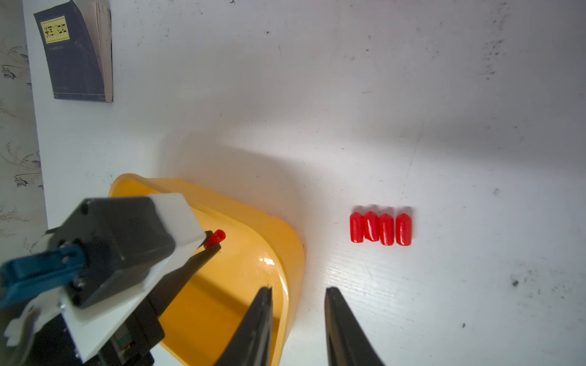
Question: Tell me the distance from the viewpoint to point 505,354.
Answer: That's 15.4 centimeters.

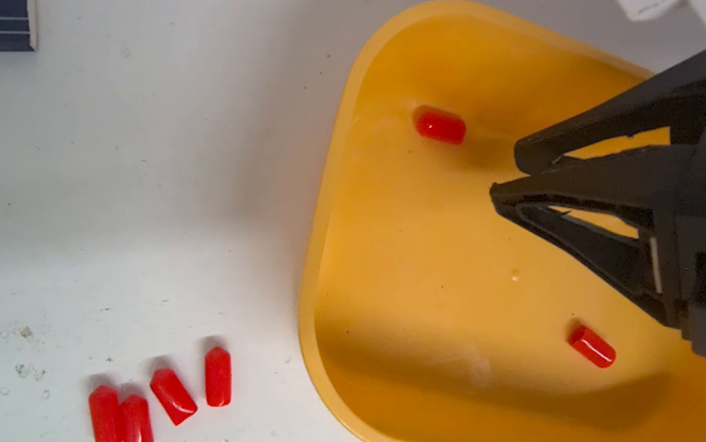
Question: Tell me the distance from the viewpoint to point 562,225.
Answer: That's 20.8 centimeters.

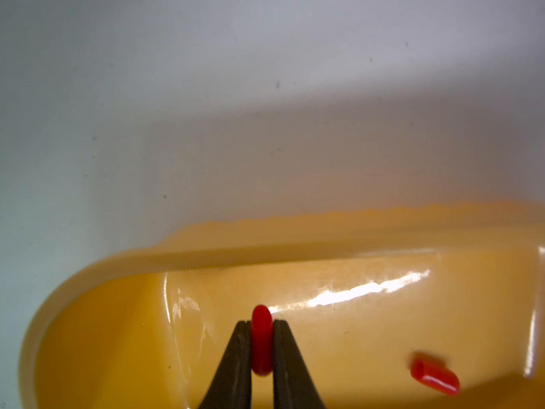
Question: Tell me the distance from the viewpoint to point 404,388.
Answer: That's 14.7 centimeters.

